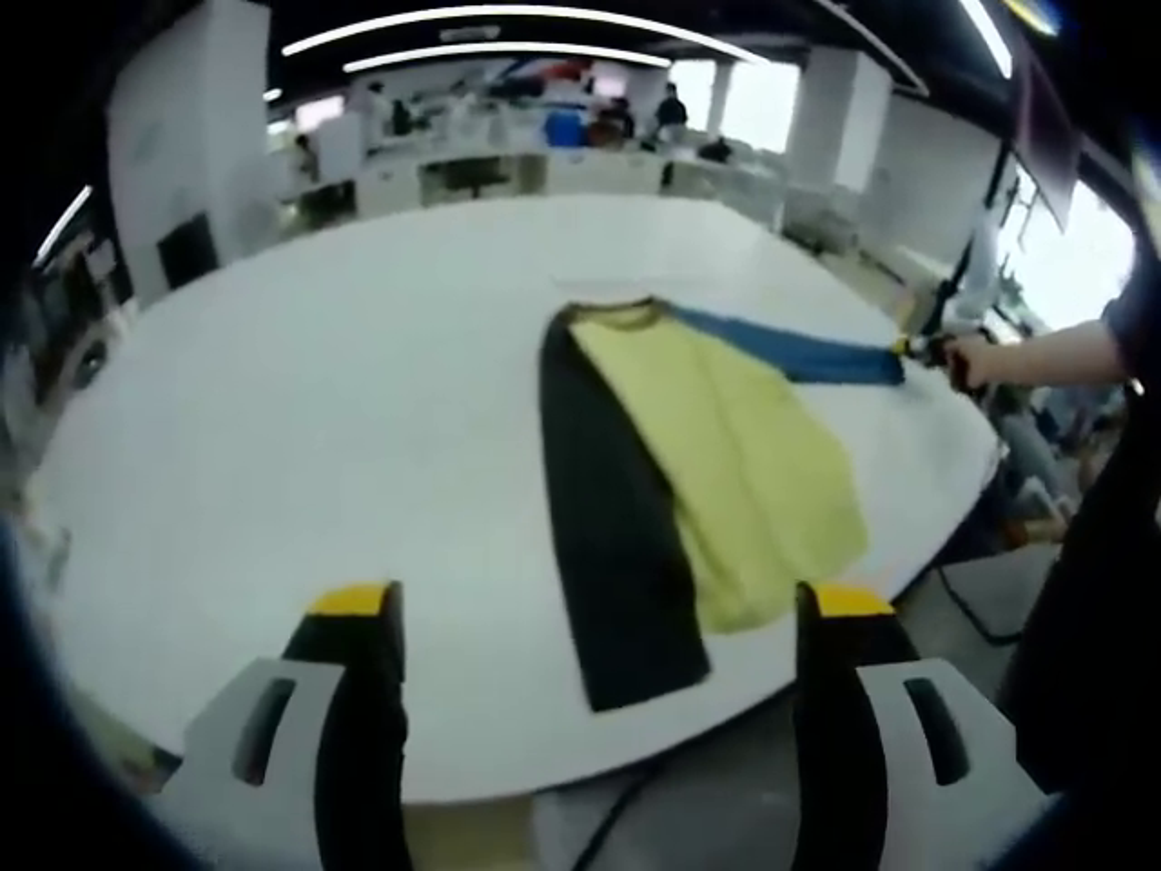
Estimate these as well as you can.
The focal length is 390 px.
Q1. From this vantage point, how far off is the garment seen at (626, 579)?
A1. 0.27 metres.

Q2. Is the garment seen at (626, 579)'s width under 0.2 metres? Answer yes or no.
A2. Yes.

